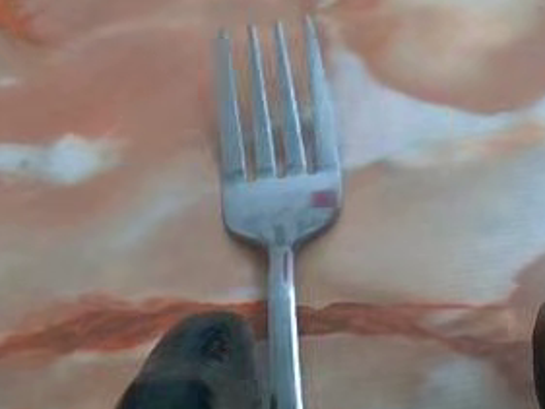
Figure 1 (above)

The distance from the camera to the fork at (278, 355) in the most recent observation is 122 mm.
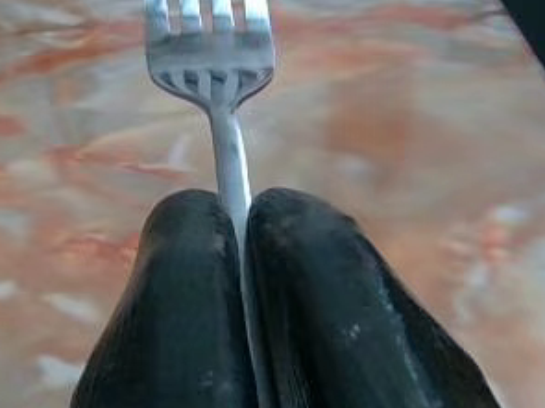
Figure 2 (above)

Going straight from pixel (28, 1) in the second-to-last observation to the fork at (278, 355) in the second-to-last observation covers 157 mm.
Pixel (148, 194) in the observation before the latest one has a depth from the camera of 164 mm.
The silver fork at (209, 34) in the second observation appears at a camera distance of 139 mm.
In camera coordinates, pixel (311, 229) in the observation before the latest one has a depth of 142 mm.
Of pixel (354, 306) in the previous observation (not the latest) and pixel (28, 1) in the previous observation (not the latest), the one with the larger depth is pixel (28, 1) in the previous observation (not the latest).
